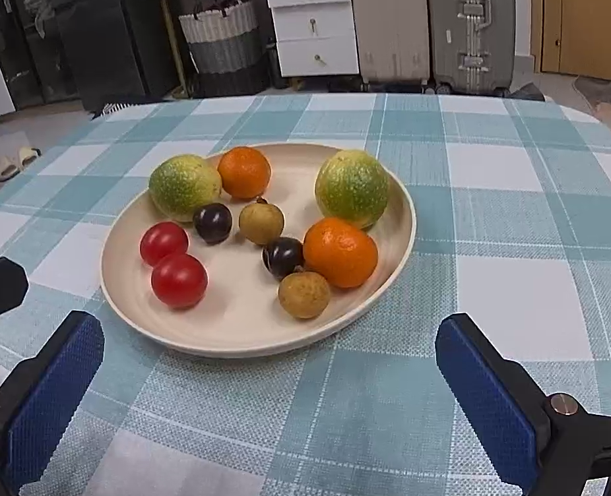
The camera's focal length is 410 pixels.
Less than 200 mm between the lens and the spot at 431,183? No
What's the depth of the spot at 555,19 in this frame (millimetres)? Estimated at 1670 mm.
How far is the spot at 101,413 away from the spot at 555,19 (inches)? It comes to 98.8 in.
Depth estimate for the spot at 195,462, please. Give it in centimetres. It's roughly 17.3 cm from the lens.
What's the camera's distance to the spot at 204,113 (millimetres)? The depth is 521 mm.
